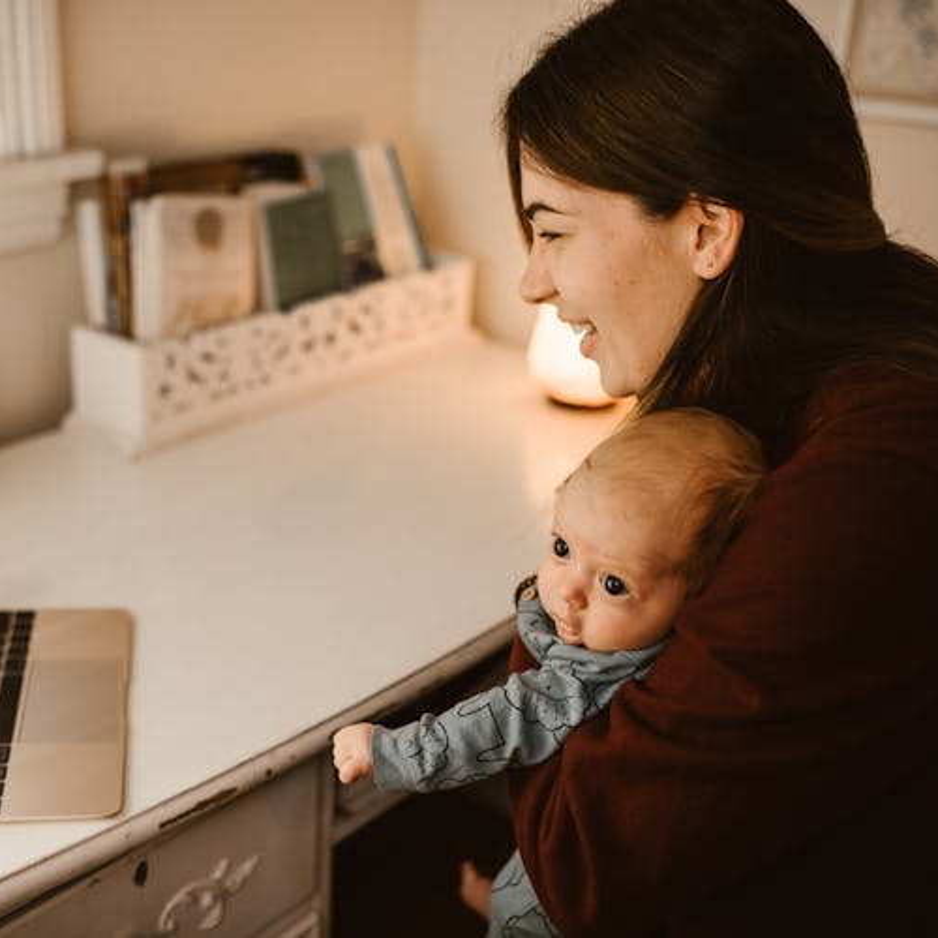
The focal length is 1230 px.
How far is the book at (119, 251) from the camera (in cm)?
158.4
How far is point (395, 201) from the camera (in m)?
1.88
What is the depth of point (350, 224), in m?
1.83
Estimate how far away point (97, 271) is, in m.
1.61
